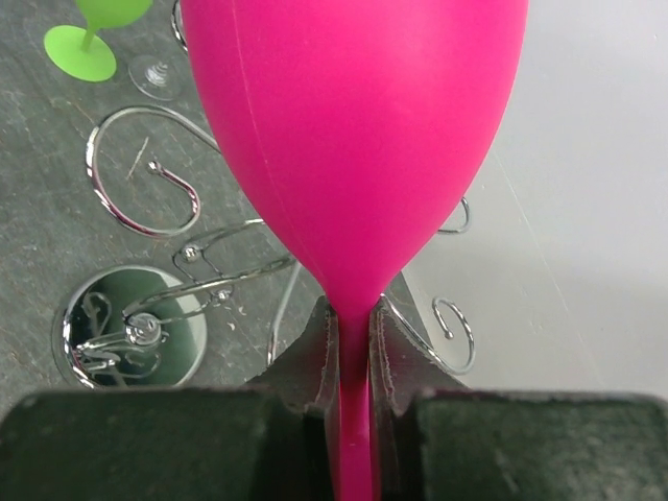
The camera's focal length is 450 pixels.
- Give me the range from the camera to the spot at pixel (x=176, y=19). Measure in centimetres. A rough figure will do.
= 67
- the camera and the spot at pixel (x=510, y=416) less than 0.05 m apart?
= yes
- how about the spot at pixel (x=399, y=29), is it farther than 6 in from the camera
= no
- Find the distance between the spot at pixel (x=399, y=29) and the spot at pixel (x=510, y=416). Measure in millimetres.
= 67
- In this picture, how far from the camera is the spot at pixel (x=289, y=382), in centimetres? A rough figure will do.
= 8
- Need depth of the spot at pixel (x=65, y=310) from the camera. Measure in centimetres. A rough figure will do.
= 44
